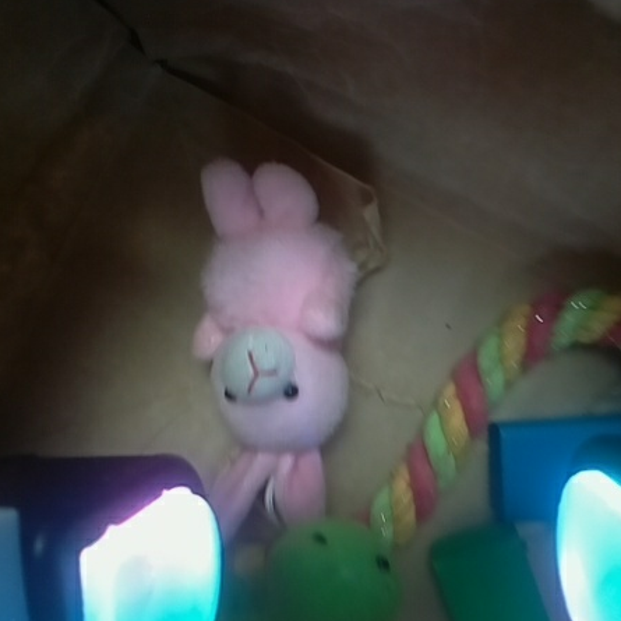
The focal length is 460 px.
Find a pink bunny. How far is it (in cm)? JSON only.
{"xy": [275, 350], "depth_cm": 11.1}
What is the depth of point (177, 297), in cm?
14.9
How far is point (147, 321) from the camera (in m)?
0.148
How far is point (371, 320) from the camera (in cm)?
15.5
